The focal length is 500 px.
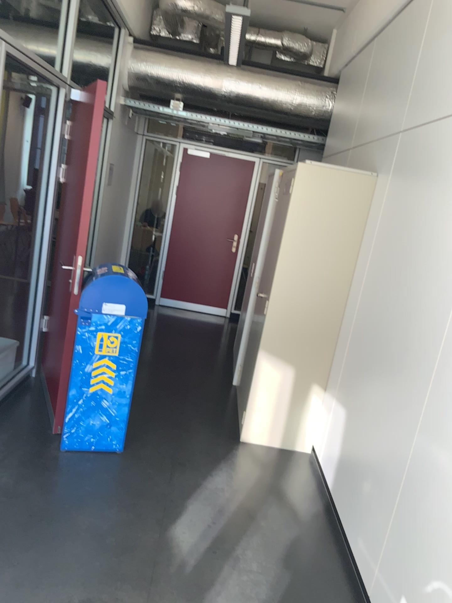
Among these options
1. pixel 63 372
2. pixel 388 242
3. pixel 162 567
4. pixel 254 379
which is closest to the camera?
pixel 162 567

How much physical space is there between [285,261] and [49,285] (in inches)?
61.9

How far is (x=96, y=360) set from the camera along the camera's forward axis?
2.88m

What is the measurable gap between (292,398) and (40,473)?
1.65 metres

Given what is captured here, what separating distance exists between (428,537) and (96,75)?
2870 mm

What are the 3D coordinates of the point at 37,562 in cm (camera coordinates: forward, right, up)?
(211, -79, -110)

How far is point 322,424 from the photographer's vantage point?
130 inches

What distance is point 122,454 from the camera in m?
3.05

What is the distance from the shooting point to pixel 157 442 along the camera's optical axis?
3.25 meters

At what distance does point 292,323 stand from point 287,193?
46.6 inches

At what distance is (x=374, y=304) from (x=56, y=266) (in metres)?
2.03

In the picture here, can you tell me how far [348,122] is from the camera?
4176 millimetres

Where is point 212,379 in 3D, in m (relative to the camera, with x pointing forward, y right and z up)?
(4.53, -0.14, -0.71)

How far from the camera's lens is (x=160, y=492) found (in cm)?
274

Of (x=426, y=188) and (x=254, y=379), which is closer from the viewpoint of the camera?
(x=426, y=188)

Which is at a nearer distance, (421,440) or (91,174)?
(421,440)

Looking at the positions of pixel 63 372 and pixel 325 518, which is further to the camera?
pixel 63 372

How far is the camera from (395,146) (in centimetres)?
286

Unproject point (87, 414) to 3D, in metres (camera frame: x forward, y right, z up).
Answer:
(2.94, -0.82, -0.67)

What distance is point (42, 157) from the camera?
3.50 m

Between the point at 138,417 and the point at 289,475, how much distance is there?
1136 millimetres

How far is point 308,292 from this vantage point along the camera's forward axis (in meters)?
3.29

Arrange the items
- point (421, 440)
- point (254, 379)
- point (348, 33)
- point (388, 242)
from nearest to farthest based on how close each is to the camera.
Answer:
point (421, 440) → point (388, 242) → point (254, 379) → point (348, 33)
